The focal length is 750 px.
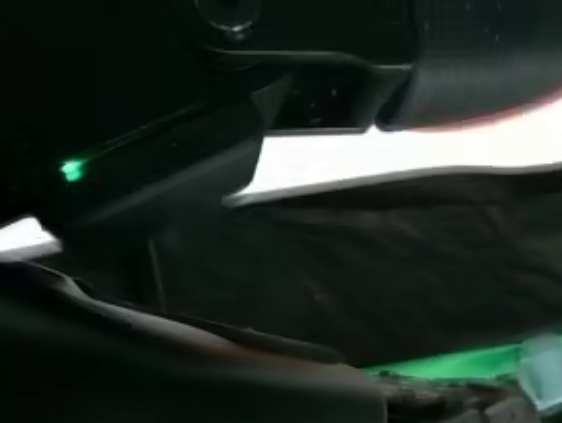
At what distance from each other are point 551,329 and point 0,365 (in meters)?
0.965

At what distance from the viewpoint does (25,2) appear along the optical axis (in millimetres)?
80

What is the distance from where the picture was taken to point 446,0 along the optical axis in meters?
0.093

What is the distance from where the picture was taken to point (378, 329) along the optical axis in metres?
0.895

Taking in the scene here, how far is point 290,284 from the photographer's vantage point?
0.893 m

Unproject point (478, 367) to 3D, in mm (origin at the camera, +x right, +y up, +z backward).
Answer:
(263, -209, -967)

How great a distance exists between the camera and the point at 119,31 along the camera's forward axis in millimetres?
82

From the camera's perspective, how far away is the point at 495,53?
96mm

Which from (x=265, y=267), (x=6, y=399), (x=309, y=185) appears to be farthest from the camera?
(x=265, y=267)

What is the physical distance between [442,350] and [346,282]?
0.477 feet

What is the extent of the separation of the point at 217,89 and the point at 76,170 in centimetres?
1.7

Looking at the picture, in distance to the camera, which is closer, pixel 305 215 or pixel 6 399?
pixel 6 399

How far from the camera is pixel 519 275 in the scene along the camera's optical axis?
94.5cm

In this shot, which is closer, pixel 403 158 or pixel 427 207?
pixel 403 158

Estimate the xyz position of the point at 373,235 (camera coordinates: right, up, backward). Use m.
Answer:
(0.116, -0.031, -0.926)

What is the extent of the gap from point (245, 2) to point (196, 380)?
0.041 m

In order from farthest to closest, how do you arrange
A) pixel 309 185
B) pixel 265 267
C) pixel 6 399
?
1. pixel 265 267
2. pixel 309 185
3. pixel 6 399

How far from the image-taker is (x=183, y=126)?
82mm

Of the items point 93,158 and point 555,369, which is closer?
point 93,158

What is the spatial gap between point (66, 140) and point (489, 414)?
0.289ft

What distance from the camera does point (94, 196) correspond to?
79mm

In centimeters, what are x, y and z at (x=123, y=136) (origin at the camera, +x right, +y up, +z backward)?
(-1.6, 0.8, -7.9)
